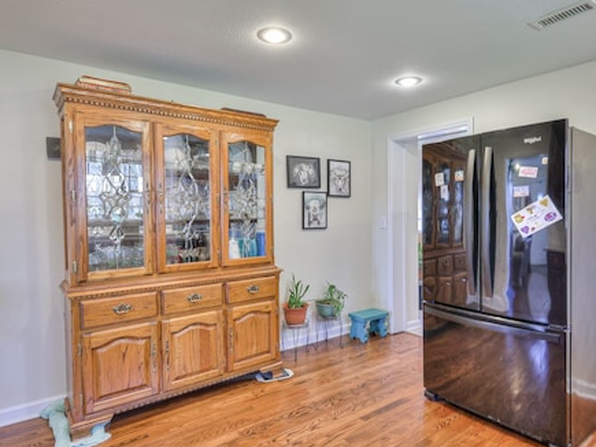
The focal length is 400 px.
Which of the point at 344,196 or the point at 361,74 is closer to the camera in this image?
the point at 361,74

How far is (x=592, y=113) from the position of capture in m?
2.57

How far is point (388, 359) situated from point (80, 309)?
246 centimetres

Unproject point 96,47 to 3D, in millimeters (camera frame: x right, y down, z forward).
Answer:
(-1213, -1070, 2509)

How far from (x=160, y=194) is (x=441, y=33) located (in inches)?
78.9

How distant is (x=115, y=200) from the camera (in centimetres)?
263

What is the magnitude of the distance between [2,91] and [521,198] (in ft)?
10.4

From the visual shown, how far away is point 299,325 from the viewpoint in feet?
12.0

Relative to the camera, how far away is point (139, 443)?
7.65ft

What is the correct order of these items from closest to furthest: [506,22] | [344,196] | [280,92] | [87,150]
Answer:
[506,22]
[87,150]
[280,92]
[344,196]

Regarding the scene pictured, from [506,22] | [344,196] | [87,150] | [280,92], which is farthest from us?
[344,196]

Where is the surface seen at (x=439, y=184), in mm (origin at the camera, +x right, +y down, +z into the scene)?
(948, -259, 2574)

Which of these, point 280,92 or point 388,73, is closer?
point 388,73

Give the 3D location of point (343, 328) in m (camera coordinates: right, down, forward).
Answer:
(0.50, 1.12, 4.19)

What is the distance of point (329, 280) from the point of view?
407 centimetres

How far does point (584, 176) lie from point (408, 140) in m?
2.12

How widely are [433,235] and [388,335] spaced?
1919 millimetres

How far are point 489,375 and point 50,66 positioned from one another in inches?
134

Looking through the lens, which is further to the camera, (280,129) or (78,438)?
(280,129)

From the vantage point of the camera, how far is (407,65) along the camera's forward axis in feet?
8.86

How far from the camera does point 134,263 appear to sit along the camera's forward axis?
2.66 m

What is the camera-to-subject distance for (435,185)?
261 centimetres

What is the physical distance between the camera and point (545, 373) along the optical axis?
206 cm
